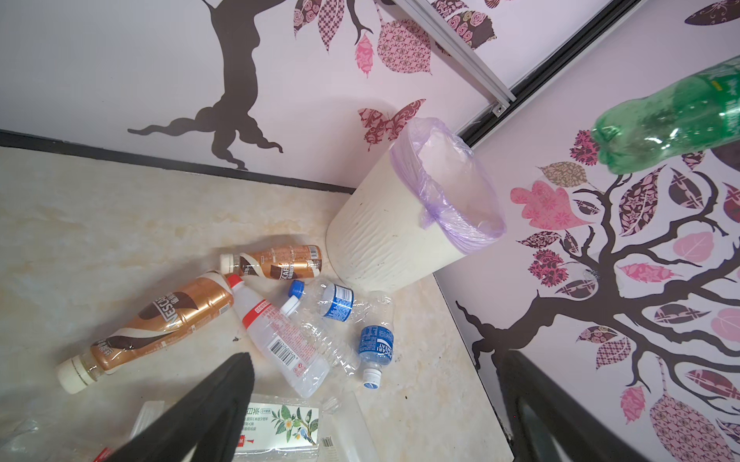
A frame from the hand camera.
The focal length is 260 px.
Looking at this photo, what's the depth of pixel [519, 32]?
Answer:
It's 53.6 centimeters away.
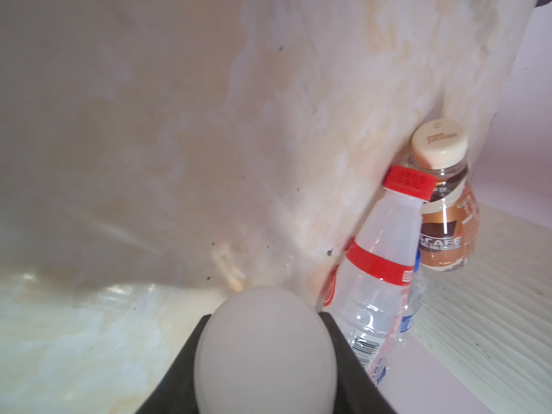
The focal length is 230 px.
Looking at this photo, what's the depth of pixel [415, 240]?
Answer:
It's 17.5 centimeters away.
